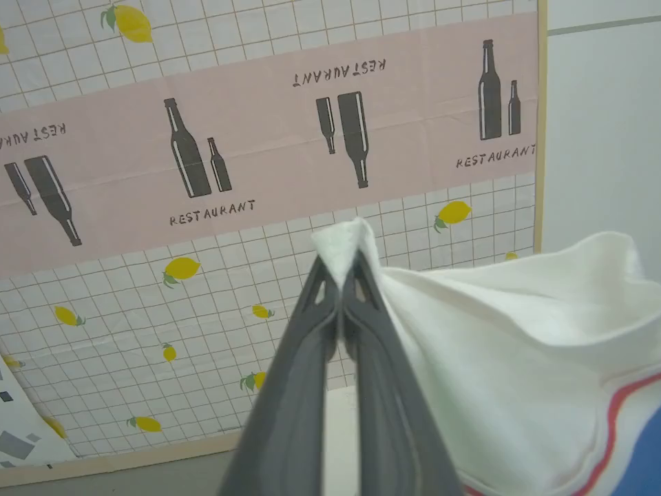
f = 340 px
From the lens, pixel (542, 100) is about 65.7 centimeters away.
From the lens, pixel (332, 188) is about 67.5 centimeters away.
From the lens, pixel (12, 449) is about 85.5 centimeters away.
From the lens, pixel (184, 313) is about 74.5 centimeters away.
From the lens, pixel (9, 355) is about 74.0 centimeters away.
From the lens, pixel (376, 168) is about 67.0 centimeters away.
